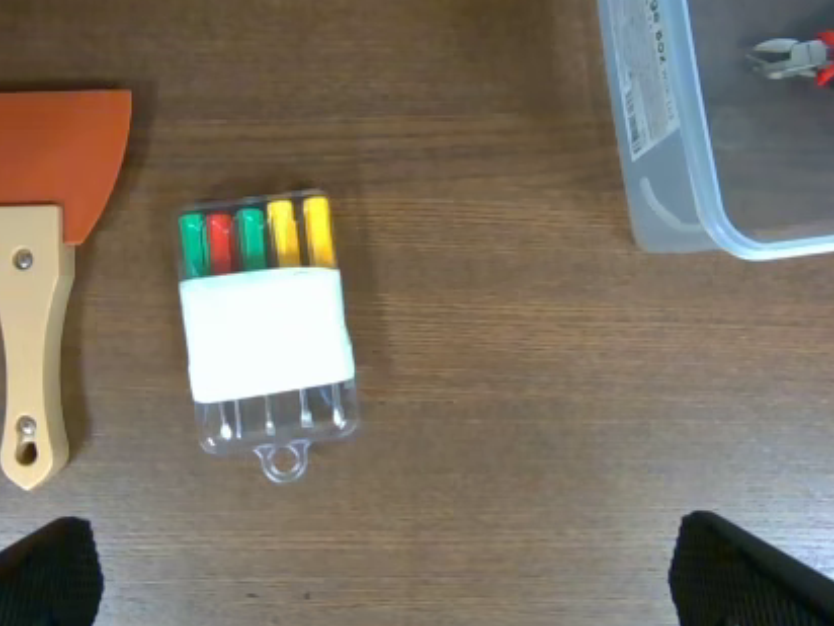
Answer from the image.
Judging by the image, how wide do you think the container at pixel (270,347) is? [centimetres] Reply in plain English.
6.9 cm, roughly.
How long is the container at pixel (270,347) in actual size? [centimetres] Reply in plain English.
It's 13.4 cm long.
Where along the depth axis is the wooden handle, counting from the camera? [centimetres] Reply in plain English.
29.7 cm or so.
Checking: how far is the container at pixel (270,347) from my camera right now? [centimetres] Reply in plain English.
The camera is 28.2 cm from the container at pixel (270,347).
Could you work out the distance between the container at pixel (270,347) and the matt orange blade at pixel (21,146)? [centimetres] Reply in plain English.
approx 14.9 cm
